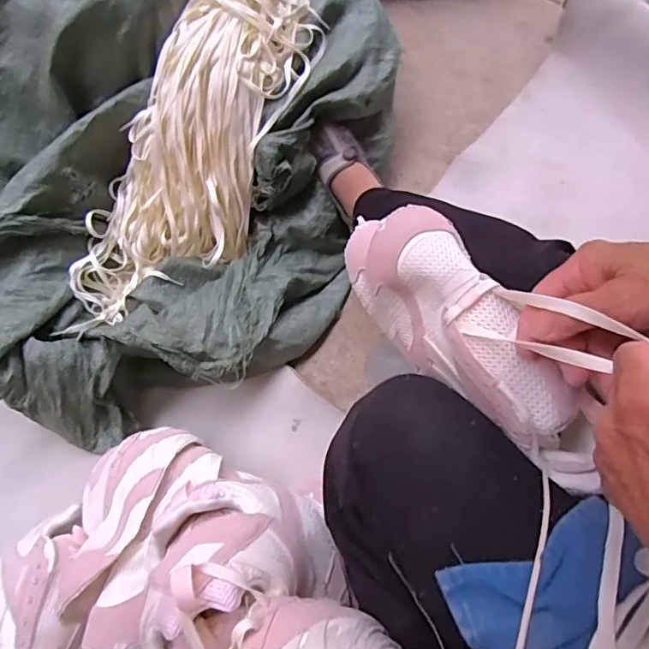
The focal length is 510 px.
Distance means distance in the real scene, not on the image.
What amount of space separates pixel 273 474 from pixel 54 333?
13.59 inches

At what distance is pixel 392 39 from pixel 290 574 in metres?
0.76

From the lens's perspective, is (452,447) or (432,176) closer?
(452,447)

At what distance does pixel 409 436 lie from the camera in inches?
13.86

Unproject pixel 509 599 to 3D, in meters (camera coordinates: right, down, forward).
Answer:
(0.107, 0.159, 0.306)

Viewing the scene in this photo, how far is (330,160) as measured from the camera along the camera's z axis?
734 millimetres

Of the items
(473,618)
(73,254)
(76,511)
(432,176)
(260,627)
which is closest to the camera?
(473,618)

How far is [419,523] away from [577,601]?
0.10 meters

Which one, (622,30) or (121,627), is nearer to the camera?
(121,627)

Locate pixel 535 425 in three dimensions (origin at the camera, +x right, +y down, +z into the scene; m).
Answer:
(0.143, 0.067, 0.351)

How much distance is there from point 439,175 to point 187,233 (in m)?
0.44

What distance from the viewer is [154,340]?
1.977 ft

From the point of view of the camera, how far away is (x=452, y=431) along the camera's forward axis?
351mm

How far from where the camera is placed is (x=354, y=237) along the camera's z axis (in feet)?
1.46

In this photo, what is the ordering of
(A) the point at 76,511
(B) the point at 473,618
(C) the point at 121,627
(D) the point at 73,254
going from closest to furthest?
(B) the point at 473,618
(C) the point at 121,627
(A) the point at 76,511
(D) the point at 73,254

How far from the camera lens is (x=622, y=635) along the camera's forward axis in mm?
279

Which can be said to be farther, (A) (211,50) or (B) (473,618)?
(A) (211,50)

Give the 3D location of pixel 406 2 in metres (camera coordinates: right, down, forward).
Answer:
(0.175, -0.687, 1.061)

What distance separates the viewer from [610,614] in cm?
28.4

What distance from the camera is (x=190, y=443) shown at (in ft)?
1.98

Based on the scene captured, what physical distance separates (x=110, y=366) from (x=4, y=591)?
0.785 ft

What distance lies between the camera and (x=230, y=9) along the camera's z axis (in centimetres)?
65.0

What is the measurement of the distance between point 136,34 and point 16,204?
0.880ft
